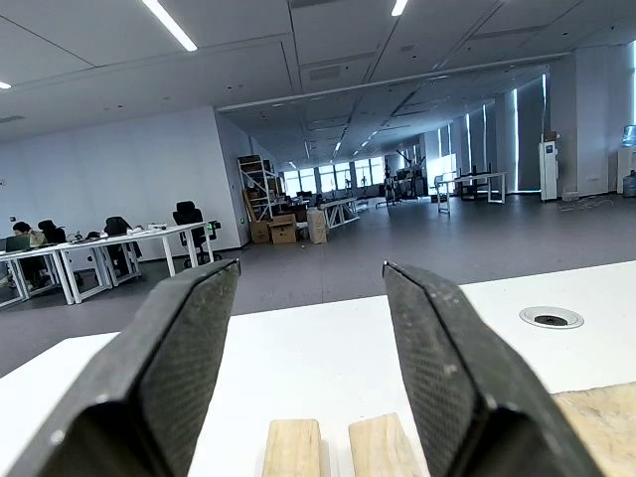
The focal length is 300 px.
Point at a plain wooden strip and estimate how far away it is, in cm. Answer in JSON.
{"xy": [381, 447], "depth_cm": 18.4}
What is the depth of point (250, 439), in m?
0.23
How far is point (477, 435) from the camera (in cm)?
5.0
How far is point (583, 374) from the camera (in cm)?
24.9
